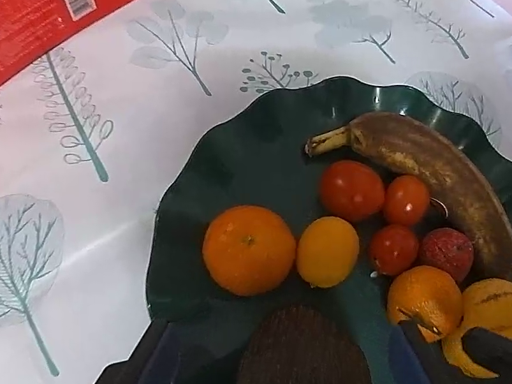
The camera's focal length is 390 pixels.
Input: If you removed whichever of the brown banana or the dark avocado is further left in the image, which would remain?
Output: The brown banana.
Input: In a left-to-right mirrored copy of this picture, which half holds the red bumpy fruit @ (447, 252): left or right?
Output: Left.
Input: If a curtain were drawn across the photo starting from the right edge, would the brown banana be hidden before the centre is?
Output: Yes.
